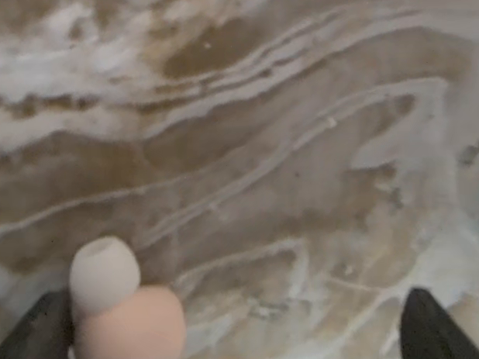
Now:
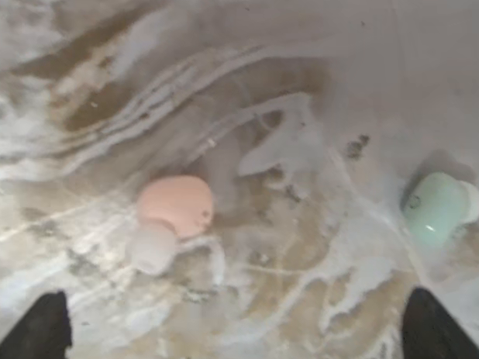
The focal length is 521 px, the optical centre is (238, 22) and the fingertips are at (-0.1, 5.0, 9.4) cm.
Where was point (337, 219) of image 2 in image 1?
[431, 233]
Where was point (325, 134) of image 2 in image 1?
[448, 132]
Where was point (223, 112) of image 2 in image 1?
[355, 86]
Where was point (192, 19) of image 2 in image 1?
out of view
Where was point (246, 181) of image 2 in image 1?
[355, 177]
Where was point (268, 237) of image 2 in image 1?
[359, 246]
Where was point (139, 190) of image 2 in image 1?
[233, 171]
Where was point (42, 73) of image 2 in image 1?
out of view
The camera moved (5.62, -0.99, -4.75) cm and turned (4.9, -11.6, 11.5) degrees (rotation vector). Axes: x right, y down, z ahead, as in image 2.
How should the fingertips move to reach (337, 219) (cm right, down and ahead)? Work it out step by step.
In image 1: (431, 233)
Lens distortion: small
Without the rotation = (431, 233) rotated by (-4.9, 11.6, -11.5) degrees = (624, 253)
Parallax in x = 624 − 337 = 287 px
Pixels from centre = 624 − 238 = 386 px
Depth = (focal length × move right − pixels from centre × move ahead) ÷ parallax = (521 × 5.62 − 386 × (-4.75)) ÷ 287 = (2928.02 − (-1833.5)) ÷ 287 = 4761.52 ÷ 287 = 16.6 cm
Right of the camera ≈ 3.2 cm
Down from the camera ≈ 5.9 cm
Offset = (right, down, depth) − fingertips = (3.2, 5.9, 16.6) − (-0.1, 5.0, 9.4) = (3.3, 0.9, 7.2) cm
Between the fingers? no
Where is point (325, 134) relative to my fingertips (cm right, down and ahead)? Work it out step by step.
In image 1: (448, 132)
Lens distortion: small
Without the rotation = (448, 132) rotated by (-4.9, 11.6, -11.5) degrees = (615, 133)
Parallax in x = 615 − 325 = 290 px
Pixels from centre = 615 − 238 = 377 px
Depth = (focal length × move right − pixels from centre × move ahead) ÷ parallax = (521 × 5.62 − 377 × (-4.75)) ÷ 290 = (2928.02 − (-1790.75)) ÷ 290 = 4718.77 ÷ 290 = 16.3 cm
Right of the camera ≈ 2.7 cm
Down from the camera ≈ 3.3 cm
Offset = (right, down, depth) − fingertips = (2.7, 3.3, 16.3) − (-0.1, 5.0, 9.4) = (2.8, -1.7, 6.9) cm
Between the fingers? no
